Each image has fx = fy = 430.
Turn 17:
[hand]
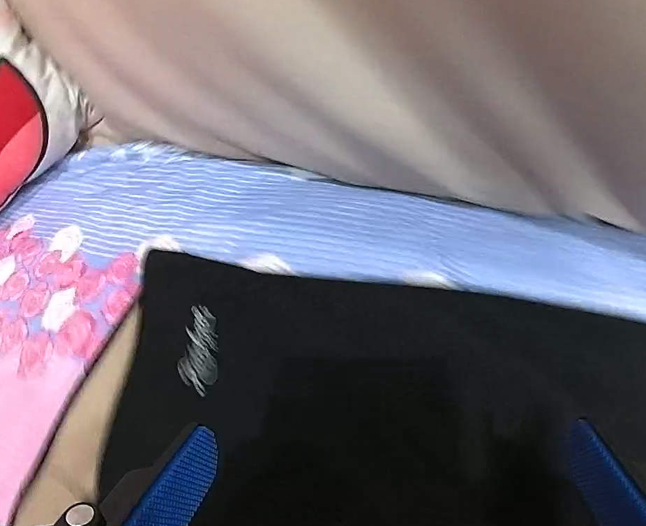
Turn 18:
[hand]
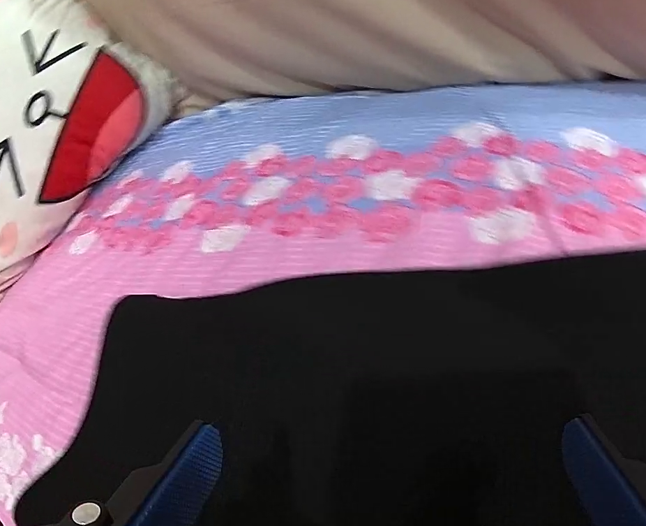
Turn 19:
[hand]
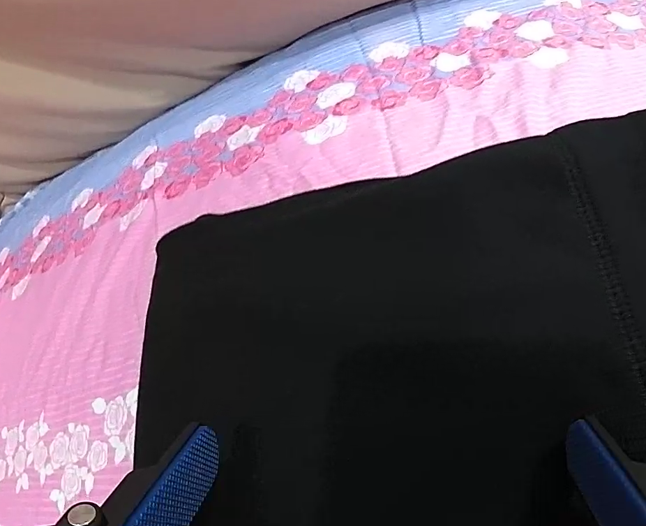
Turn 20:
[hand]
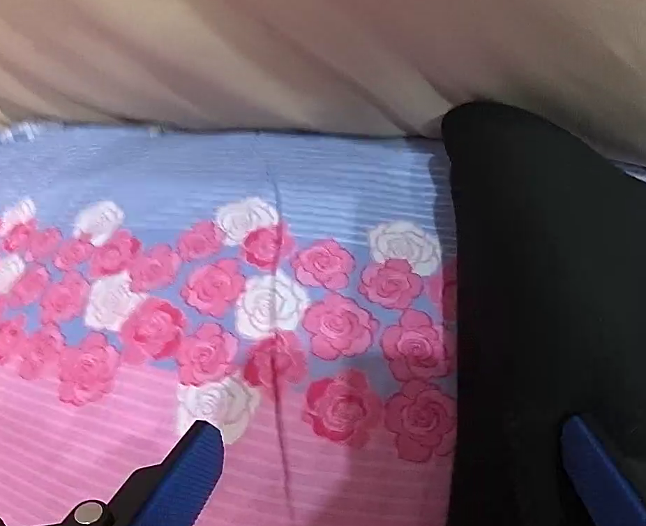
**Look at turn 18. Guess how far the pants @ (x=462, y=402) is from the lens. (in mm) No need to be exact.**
154 millimetres

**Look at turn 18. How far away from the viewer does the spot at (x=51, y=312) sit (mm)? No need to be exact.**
339 millimetres

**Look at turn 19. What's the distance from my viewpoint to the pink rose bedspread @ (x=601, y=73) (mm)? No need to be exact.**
261 millimetres

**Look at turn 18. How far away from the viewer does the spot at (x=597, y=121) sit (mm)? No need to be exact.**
287 millimetres

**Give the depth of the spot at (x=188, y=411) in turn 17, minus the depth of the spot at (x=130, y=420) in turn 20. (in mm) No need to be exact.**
48 millimetres

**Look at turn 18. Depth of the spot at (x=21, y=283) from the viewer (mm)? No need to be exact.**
410 millimetres

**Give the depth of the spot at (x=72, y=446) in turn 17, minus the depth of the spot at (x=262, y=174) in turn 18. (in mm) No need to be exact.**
-164 millimetres

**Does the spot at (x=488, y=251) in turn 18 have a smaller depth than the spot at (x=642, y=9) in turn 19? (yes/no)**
yes

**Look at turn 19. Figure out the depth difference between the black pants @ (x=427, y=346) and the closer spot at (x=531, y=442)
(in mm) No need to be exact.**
33 millimetres

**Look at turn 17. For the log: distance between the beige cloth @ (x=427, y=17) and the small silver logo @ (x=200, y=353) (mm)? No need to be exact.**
223 millimetres

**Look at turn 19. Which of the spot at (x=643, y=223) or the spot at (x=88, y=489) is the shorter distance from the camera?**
the spot at (x=643, y=223)

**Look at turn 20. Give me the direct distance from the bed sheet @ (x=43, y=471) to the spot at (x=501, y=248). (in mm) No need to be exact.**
221 millimetres

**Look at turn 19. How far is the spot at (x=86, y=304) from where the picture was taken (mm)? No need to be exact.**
322 millimetres

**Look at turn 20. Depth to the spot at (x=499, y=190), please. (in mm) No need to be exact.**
175 millimetres

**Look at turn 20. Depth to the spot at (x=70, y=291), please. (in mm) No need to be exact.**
218 millimetres

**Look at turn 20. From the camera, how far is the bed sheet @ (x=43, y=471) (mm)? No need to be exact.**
146 millimetres

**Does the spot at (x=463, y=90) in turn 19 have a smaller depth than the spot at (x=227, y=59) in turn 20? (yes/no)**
no

